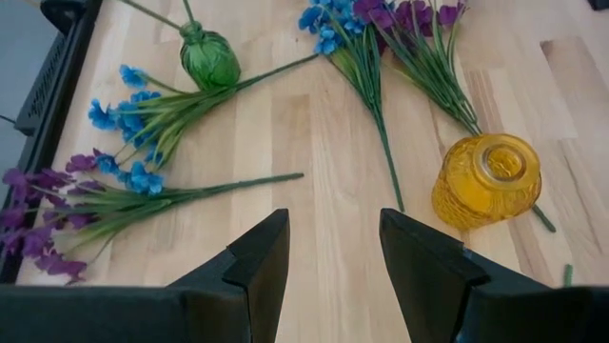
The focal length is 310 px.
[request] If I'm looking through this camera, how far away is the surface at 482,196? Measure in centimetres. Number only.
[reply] 22.6
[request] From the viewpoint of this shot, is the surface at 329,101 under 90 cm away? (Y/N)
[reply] Y
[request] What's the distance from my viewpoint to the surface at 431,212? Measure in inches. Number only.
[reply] 12.3
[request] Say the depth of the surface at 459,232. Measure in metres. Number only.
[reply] 0.300
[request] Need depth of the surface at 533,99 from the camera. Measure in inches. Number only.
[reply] 13.4
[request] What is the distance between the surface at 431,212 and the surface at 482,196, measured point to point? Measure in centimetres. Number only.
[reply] 8.8
